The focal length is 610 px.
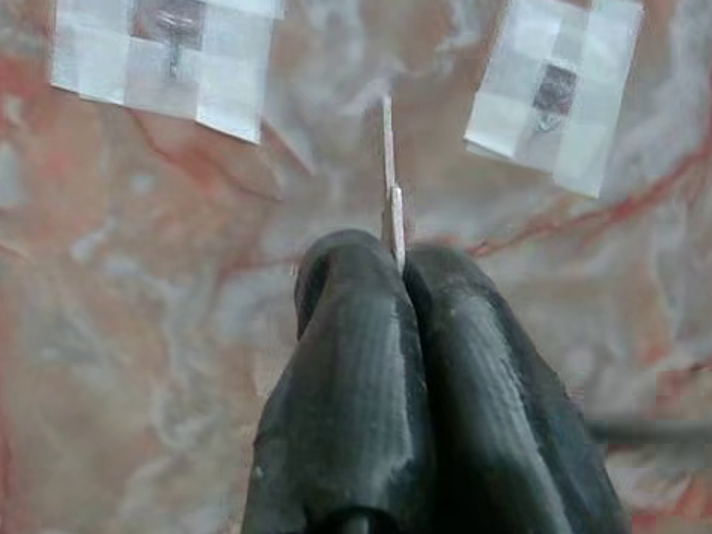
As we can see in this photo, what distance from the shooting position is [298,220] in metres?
0.332

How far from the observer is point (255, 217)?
325 mm

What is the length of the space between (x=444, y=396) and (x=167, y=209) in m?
0.275

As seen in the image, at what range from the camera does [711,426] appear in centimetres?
47.8

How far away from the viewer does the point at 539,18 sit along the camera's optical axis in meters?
0.330

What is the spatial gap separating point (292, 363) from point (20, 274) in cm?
29.1

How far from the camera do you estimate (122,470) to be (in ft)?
1.178

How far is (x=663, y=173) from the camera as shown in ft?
1.268

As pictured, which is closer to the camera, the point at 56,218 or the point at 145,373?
the point at 56,218

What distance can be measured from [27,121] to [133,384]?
0.498 feet

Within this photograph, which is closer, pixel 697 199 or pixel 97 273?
pixel 97 273

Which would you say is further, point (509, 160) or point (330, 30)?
point (509, 160)

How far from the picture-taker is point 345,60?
31.0cm

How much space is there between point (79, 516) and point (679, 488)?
444mm

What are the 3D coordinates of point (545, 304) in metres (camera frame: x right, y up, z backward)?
(0.122, -0.024, -0.396)

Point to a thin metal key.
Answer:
(390,175)

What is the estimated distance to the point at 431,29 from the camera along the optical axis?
1.039 feet

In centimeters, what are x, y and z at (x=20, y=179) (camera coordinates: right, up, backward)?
(-16.5, 4.3, -28.9)
